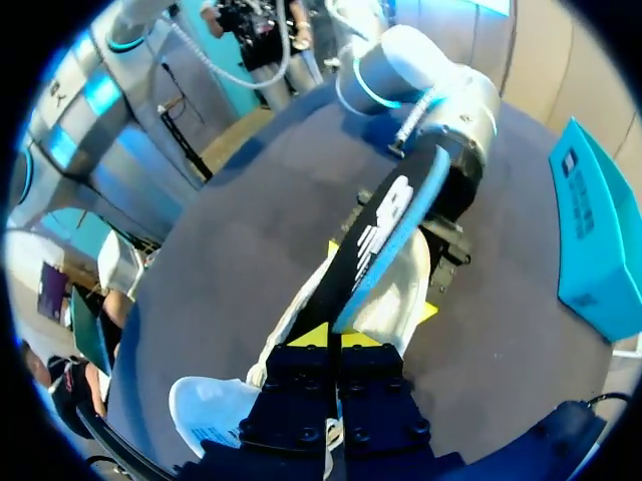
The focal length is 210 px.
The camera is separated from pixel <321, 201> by 11.4 in.
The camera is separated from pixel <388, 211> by 4.3 in.
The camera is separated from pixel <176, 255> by 11.6 in.
